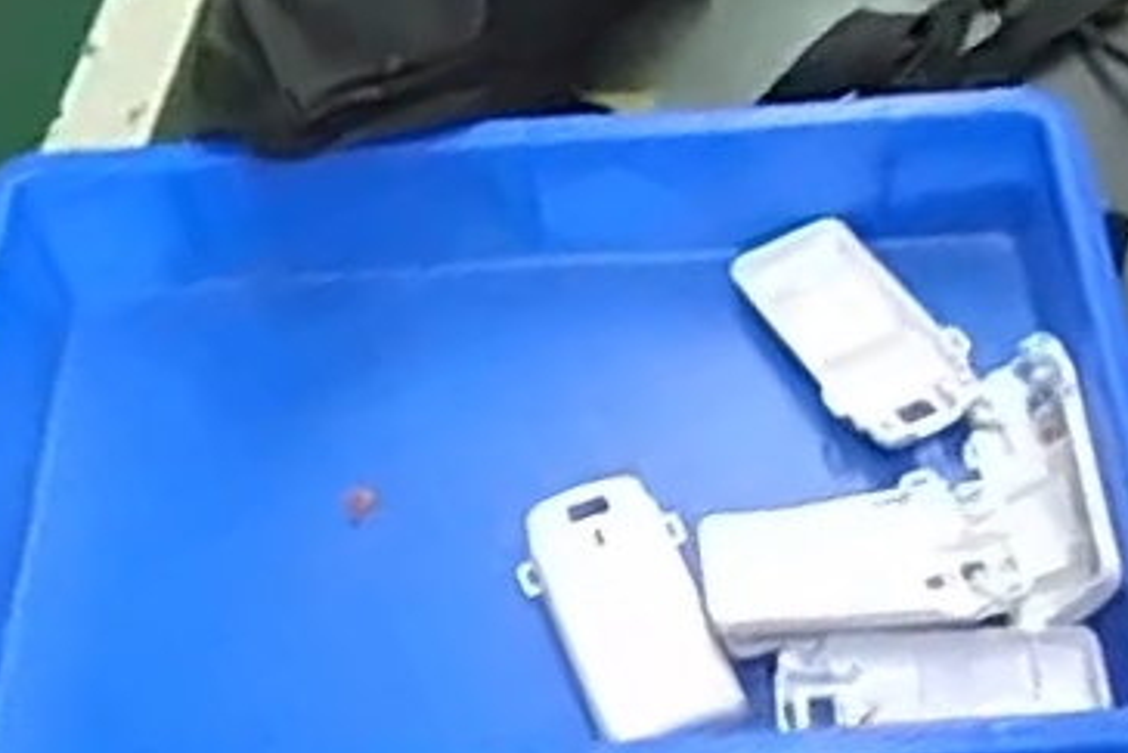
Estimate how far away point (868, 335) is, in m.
0.61
